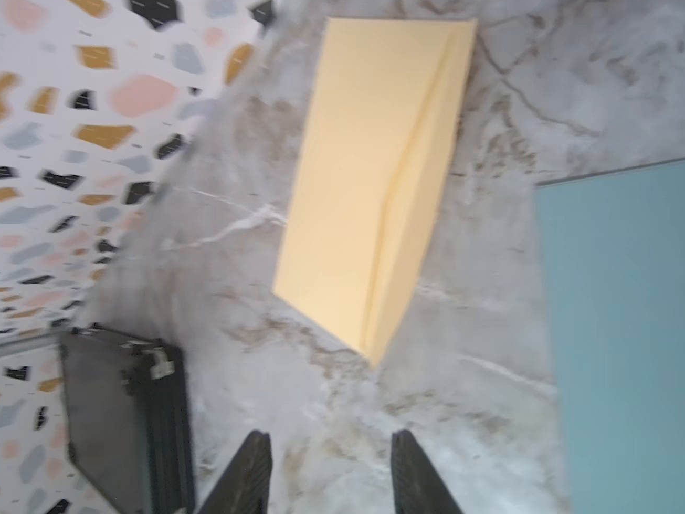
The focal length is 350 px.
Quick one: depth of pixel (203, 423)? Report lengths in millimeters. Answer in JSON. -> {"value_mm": 427}
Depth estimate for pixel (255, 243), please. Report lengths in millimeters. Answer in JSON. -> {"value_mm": 341}
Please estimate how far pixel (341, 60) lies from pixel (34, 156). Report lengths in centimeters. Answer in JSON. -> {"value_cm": 33}
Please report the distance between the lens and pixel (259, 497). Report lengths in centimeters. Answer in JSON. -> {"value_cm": 9}
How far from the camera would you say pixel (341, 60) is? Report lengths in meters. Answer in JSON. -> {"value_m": 0.26}
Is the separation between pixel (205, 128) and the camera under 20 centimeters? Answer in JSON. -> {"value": false}
